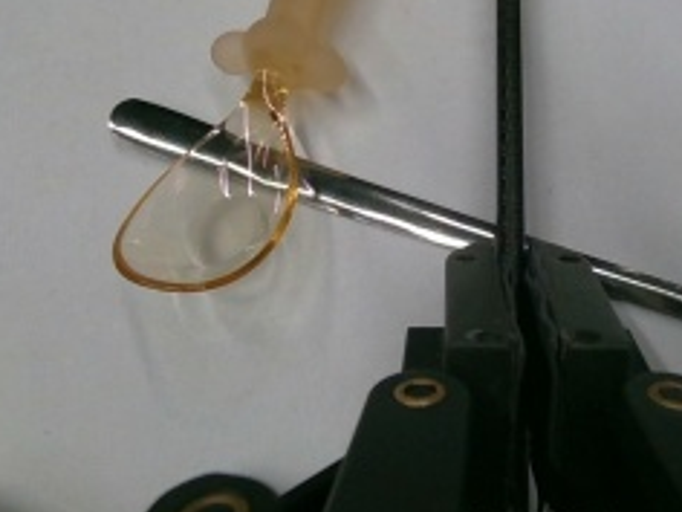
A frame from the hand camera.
<question>How far from the spot at (238, 299) is the thin black stick seen at (507, 73)?</question>
<answer>My estimate is 6.9 centimetres.</answer>
<question>How far from the spot at (24, 417) is the spot at (171, 50)?</question>
<answer>My estimate is 8.0 centimetres.</answer>
<question>How far from the spot at (371, 88) is the spot at (518, 467)?</question>
<answer>My estimate is 8.4 centimetres.</answer>
<question>How far from the spot at (4, 256) is the spot at (417, 360)?</question>
<answer>My estimate is 9.2 centimetres.</answer>
<question>Estimate the extra distance from the camera to the thin black stick seen at (507, 73) compared with the spot at (518, 467).</question>
<answer>Roughly 4.6 centimetres.</answer>
<question>Tell me if the spot at (238, 299) is beyond 30 centimetres from the camera.</question>
<answer>No</answer>
